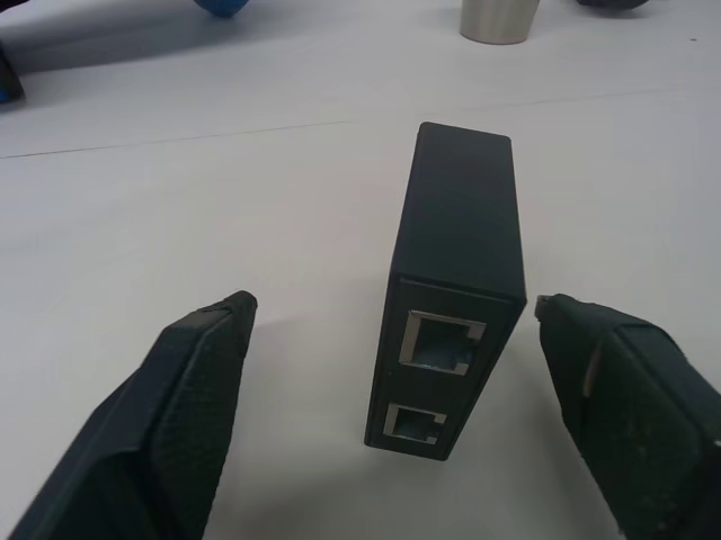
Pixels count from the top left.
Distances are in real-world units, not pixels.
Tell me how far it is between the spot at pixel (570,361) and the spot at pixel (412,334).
3.1 cm

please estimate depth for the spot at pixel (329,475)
9.6 cm

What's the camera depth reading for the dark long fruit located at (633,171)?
Not in the image

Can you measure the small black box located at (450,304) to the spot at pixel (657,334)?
3.3 cm

